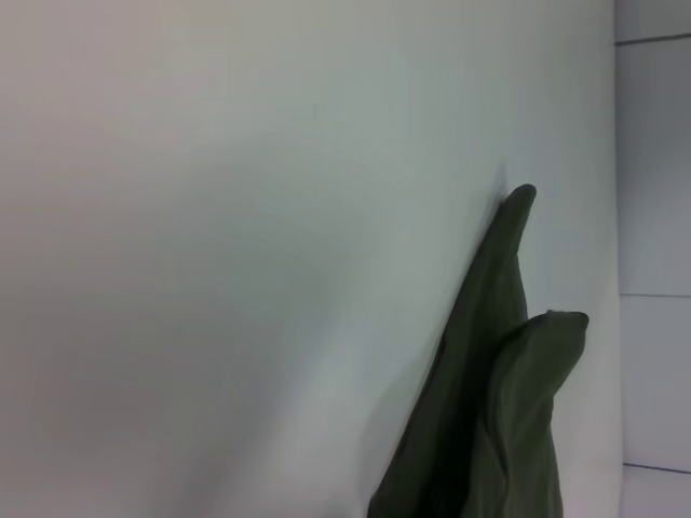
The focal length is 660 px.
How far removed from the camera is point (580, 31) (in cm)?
58.7

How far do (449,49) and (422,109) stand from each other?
4.1cm

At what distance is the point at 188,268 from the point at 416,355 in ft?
0.409

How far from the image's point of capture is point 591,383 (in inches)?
28.12

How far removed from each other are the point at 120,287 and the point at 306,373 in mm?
64

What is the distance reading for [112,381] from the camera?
0.100 m

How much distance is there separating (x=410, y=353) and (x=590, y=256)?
0.520m

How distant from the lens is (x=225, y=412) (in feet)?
0.414

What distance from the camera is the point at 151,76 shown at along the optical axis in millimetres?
106

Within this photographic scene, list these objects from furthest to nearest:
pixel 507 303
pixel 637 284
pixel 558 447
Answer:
pixel 637 284 > pixel 558 447 > pixel 507 303

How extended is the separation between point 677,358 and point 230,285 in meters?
1.081

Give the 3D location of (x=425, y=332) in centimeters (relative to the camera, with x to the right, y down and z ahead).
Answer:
(3.1, 2.5, 23.3)

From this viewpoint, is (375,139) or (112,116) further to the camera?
(375,139)

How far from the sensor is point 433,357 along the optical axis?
241 millimetres

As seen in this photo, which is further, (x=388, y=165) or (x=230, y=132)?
(x=388, y=165)

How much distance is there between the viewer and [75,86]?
0.304ft

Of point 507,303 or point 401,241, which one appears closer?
point 401,241

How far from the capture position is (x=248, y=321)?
132 mm

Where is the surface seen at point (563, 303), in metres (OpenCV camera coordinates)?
(0.180, 0.032, 0.529)

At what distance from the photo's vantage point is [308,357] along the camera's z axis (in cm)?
15.6

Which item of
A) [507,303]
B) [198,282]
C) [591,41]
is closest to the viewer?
[198,282]

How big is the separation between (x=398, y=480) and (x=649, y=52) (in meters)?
0.822

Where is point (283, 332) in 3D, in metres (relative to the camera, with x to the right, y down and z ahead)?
(-0.012, 0.015, 0.145)
